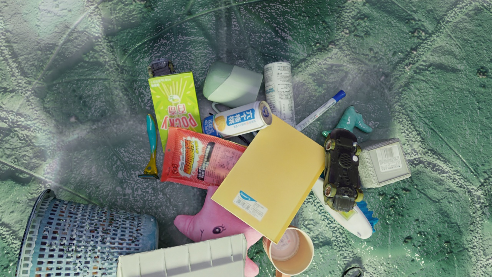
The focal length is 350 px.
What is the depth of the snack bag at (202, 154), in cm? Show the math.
Endpoints: (167, 136), (245, 149)
Physical size ≈ 15.7 cm
Size in the image = sqrt((245 - 167)^2 + (149 - 136)^2) = 79 px
Depth = focal length * physical size / size in the image = 350 * 15.7 / 79 = 69.6 cm
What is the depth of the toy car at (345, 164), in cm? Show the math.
Endpoints: (343, 128), (343, 211)
Physical size ≈ 15.4 cm
Size in the image = 211 - 128 = 83 px
Depth = focal length * physical size / size in the image = 350 * 15.4 / 83 = 64.9 cm
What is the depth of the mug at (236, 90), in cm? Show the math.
Endpoints: (204, 82), (256, 98)
Physical size ≈ 11.3 cm
Size in the image = sqrt((256 - 204)^2 + (98 - 82)^2) = 54 px
Depth = focal length * physical size / size in the image = 350 * 11.3 / 54 = 73.2 cm
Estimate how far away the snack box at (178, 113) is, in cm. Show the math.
Endpoints: (149, 77), (164, 151)
Physical size ≈ 14.9 cm
Size in the image = sqrt((164 - 149)^2 + (151 - 77)^2) = 76 px
Depth = focal length * physical size / size in the image = 350 * 14.9 / 76 = 68.6 cm
